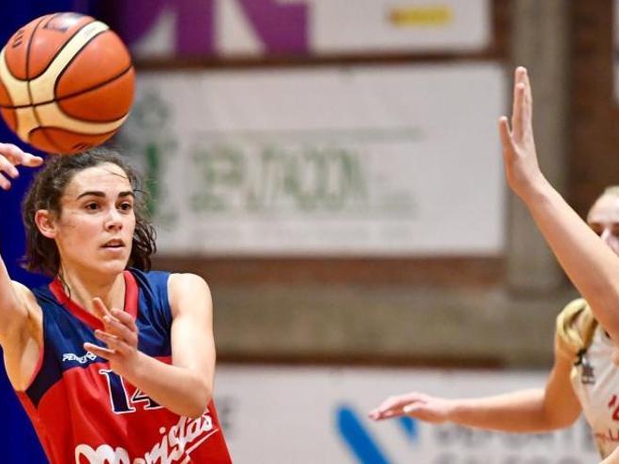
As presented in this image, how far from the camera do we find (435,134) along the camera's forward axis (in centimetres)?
1221

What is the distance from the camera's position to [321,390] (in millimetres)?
12203

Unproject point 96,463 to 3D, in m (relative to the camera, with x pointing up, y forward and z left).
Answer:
(-0.53, 5.46, 0.49)

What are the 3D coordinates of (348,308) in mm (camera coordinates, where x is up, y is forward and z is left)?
(-400, 12444, -203)

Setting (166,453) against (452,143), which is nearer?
(166,453)

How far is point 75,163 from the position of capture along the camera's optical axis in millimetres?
5798

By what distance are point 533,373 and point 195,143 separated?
7.93 ft

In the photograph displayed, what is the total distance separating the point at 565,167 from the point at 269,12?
1903mm

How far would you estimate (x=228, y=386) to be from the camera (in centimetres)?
1251

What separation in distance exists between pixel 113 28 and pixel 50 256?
7.23 m

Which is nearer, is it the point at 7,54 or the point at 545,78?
the point at 7,54

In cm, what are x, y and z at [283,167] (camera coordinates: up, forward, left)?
(34, 1254, 14)

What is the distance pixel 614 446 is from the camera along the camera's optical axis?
6817mm

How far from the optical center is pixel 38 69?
559cm

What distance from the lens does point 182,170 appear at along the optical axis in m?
12.9

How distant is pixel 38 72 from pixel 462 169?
6697 mm

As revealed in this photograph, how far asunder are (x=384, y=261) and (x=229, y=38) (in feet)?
4.94

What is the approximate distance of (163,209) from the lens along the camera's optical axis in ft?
42.5

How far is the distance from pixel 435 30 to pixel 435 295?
136cm

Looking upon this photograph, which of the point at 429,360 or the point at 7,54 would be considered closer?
the point at 7,54

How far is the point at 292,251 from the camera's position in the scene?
12.7m
